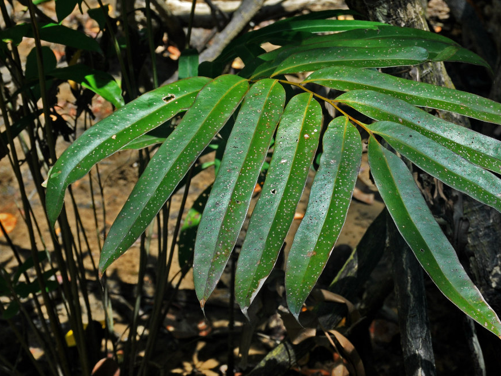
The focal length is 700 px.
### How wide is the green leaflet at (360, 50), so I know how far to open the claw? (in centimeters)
About 4.1 cm.

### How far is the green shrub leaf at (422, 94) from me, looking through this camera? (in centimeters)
About 58.3 cm.

